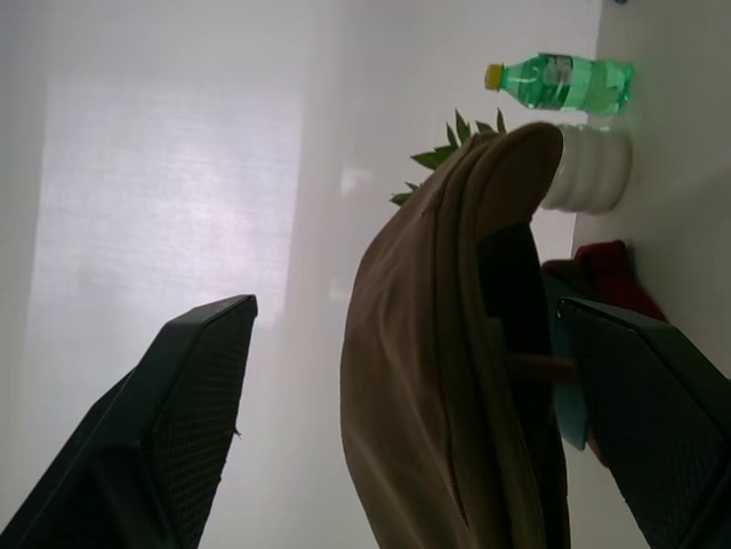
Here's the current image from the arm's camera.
[request] How distant is the point at (147, 284) from the point at (639, 277)?
A. 160.4cm
B. 113.8cm
C. 80.7cm
[reply] C.
[request] Which is nearest the camera out of the point at (639, 277) and the point at (653, 355)?
A. the point at (653, 355)
B. the point at (639, 277)
[reply] A.
[request] The point at (619, 60) — depth?
A. 30.0cm
B. 53.9cm
[reply] B.
[request] How much distance separates the camera from the point at (571, 88)?
A. 89.2cm
B. 50.5cm
C. 157.3cm
D. 28.6cm
[reply] B.
[request] From the camera, how far is the point at (147, 284)?
A. 159.1cm
B. 86.3cm
C. 293.6cm
[reply] B.
[request] distance the point at (653, 355) and the point at (230, 350)
A. 11.0cm
B. 7.5cm
C. 5.1cm
D. 16.1cm
[reply] B.
[request] How far from the camera would you say the point at (577, 304) is?
A. 10.1cm
B. 20.5cm
[reply] A.
